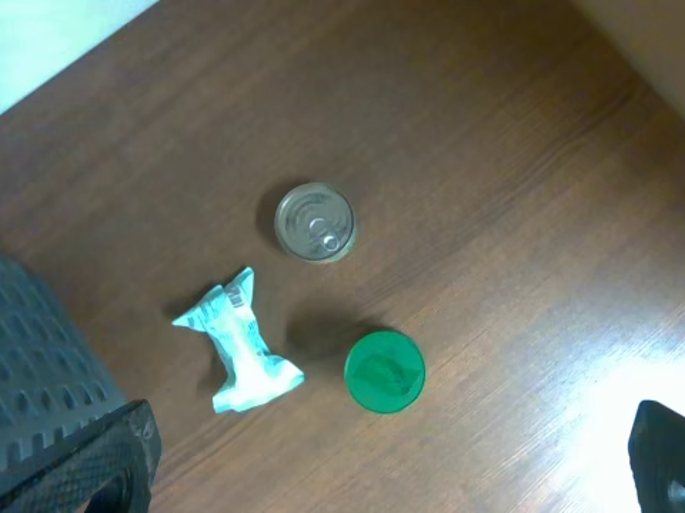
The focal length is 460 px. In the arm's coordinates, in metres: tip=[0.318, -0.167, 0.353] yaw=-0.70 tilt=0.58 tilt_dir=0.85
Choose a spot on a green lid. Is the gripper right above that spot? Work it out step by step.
Green lid: at (387, 368)
Going straight down, the gripper lands at: (392, 352)
Offset right in the image ≈ -0.005 m
Offset up in the image ≈ -0.012 m
Image right, in the arm's axes = (cos(yaw), sin(yaw)) = (cos(-0.70), sin(-0.70)) = (0.765, -0.644)
Image up, in the arm's axes = (-sin(yaw), cos(yaw)) = (0.644, 0.765)
Move = offset right × image right + offset up × image up = -0.005 × (0.765, -0.644) + (-0.012) × (0.644, 0.765) = (-0.012, -0.006) m
Goal = tip + move = (0.318, -0.167) + (-0.012, -0.006) = (0.306, -0.173) m
Distance to move = √((-0.012)² + (-0.006)²) = 0.013 m
Lined up (within 0.02 m)? 0.013 < 0.02, so yes
